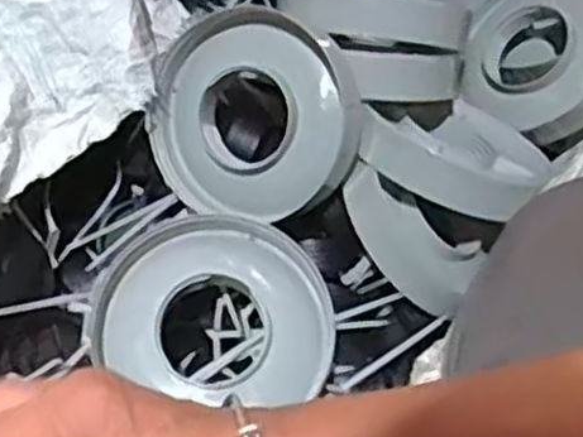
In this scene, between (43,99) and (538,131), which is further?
(538,131)

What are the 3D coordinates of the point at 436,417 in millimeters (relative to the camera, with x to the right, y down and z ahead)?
(49, 67, 316)

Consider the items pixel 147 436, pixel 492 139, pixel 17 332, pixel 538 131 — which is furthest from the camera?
pixel 538 131

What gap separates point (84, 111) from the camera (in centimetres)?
67.8

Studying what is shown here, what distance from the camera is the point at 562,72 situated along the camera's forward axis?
0.77m

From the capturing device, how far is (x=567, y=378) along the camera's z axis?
325mm

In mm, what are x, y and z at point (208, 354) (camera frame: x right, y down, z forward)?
(-60, 97, 650)

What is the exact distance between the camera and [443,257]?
26.11 inches

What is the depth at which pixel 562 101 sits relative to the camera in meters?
0.78

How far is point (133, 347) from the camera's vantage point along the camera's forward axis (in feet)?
1.99

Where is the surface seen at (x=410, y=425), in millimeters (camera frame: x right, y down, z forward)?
(40, 69, 314)

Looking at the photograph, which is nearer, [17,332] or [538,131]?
[17,332]

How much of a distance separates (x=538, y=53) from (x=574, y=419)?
56.2 centimetres

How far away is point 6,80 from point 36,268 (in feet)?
0.47

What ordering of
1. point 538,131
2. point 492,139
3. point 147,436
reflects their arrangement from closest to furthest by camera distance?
point 147,436
point 492,139
point 538,131

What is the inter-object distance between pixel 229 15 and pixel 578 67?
30.4 cm

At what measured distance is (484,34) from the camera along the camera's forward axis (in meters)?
0.82

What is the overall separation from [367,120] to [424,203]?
74mm

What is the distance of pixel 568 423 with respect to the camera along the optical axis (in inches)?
12.52

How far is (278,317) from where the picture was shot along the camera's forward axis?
611 mm

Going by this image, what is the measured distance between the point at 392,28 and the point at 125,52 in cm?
21.1

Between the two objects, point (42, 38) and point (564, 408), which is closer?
point (564, 408)

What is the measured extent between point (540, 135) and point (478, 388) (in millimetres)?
516
